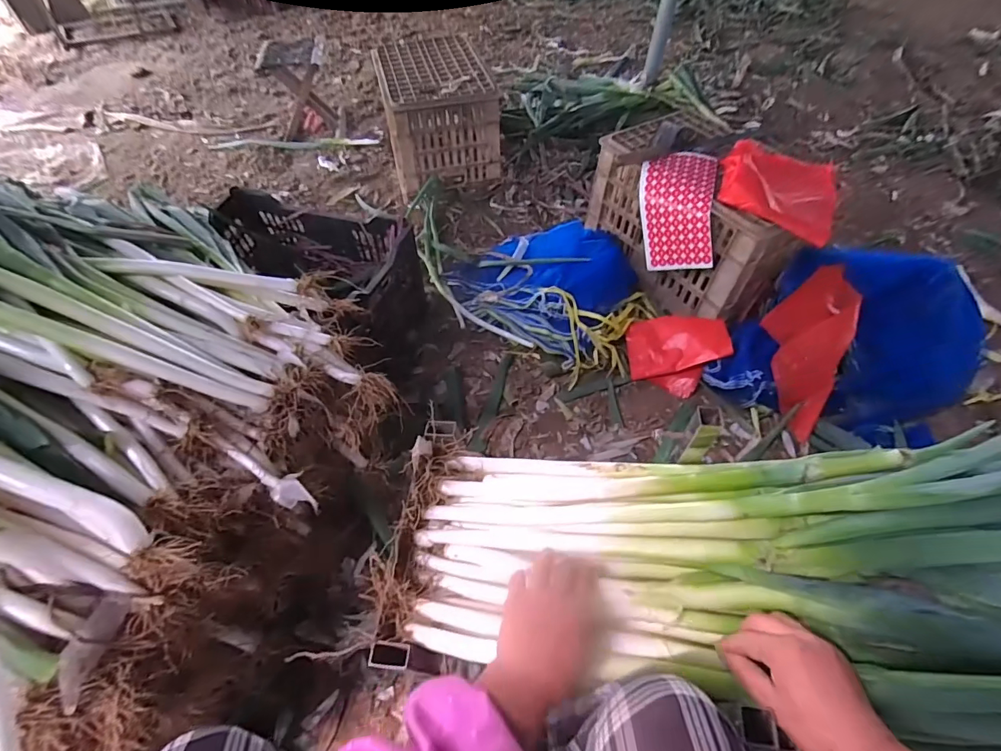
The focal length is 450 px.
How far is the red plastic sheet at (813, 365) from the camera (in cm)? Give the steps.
Edges: (840, 266), (780, 413)
True span ≈ 34.4 cm
Span in pixels = √((840 - 780)² + (413 - 266)²) = 159 px
Depth = focal length · true span / span in pixels = 450 · 34.4 / 159 = 97.4 cm
